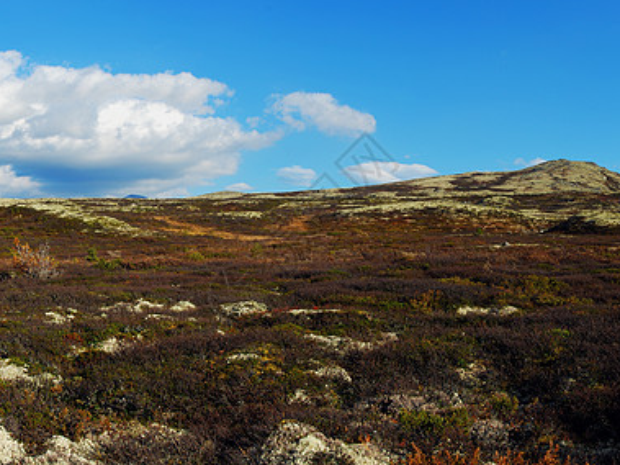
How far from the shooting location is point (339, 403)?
8.49 meters

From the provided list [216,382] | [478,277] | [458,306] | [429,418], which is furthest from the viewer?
[478,277]

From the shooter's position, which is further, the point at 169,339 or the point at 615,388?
the point at 169,339

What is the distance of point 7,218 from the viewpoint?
78426 mm

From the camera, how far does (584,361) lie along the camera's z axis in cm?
1008

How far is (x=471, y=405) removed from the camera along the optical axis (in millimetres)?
8324

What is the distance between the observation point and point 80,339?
496 inches

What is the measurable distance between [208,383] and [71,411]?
2.05m

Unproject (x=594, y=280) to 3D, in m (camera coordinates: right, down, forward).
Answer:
(11.67, 1.98, 23.25)

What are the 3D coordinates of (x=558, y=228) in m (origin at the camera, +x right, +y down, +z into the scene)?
(30.92, -0.50, 70.43)

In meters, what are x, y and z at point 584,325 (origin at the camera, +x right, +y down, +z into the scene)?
(6.44, 2.17, 13.29)

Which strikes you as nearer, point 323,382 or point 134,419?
point 134,419

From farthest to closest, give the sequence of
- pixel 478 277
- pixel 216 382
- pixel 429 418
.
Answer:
pixel 478 277
pixel 216 382
pixel 429 418

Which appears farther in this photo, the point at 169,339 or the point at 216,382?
the point at 169,339

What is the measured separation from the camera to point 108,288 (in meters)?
21.9

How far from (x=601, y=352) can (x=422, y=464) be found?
6283 millimetres

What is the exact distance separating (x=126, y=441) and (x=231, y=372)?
9.31 feet

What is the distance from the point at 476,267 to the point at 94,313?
19.3 m

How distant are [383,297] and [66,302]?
1070 centimetres

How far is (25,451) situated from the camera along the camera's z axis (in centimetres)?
668

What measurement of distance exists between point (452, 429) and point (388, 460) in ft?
3.88

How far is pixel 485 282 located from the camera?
24.0 metres

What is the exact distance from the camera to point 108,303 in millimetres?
18475
